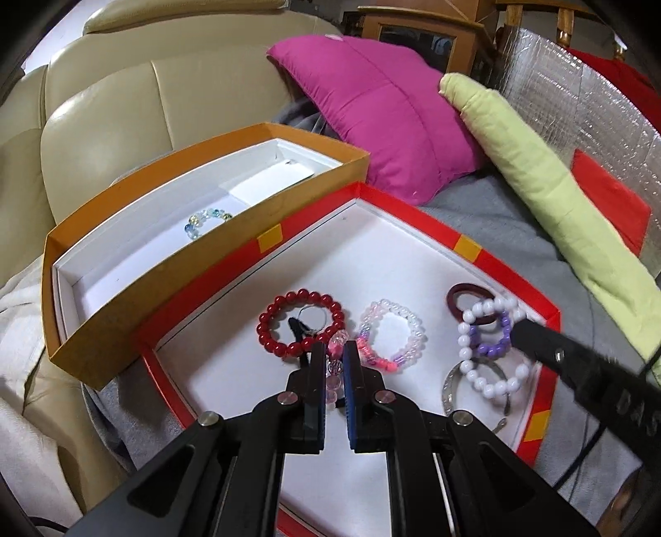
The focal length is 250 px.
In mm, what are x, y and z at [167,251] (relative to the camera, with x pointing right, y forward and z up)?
(-162, 214, 32)

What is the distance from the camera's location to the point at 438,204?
12.73 inches

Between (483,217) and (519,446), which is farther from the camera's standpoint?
(483,217)

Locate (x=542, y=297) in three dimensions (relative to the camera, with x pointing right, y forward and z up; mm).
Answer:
(208, 185, -13)

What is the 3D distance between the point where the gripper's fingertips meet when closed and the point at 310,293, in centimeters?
7.1

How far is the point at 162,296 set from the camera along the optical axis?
0.151 metres

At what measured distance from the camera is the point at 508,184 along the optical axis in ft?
1.138

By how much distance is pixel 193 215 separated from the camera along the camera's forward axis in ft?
0.815

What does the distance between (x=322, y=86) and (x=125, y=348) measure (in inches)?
15.49

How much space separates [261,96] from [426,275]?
404mm

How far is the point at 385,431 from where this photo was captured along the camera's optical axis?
0.069 metres

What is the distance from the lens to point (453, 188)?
347mm

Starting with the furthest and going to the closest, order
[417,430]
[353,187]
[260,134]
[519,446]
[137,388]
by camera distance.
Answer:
[260,134], [353,187], [137,388], [519,446], [417,430]

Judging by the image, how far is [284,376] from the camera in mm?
158

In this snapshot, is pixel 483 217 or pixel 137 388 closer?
pixel 137 388

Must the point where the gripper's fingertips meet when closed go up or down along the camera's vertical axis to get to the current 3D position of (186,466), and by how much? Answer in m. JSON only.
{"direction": "down", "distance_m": 0.019}

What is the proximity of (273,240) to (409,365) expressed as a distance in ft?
0.492

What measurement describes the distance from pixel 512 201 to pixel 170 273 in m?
0.498

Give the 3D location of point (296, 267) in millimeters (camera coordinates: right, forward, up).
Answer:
(-29, 218, 14)

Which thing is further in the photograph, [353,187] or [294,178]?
[294,178]

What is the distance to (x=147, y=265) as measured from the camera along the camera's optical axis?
20.1cm

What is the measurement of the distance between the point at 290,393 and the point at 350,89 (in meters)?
0.373

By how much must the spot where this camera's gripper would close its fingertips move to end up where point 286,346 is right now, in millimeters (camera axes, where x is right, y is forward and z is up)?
(-30, 36, -8)

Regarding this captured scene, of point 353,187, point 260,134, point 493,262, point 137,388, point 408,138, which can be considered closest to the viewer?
point 137,388

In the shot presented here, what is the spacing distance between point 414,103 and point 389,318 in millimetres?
321

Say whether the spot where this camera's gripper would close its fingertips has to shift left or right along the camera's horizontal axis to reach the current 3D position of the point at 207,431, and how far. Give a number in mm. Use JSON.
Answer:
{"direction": "left", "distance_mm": 37}

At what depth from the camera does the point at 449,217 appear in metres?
0.281
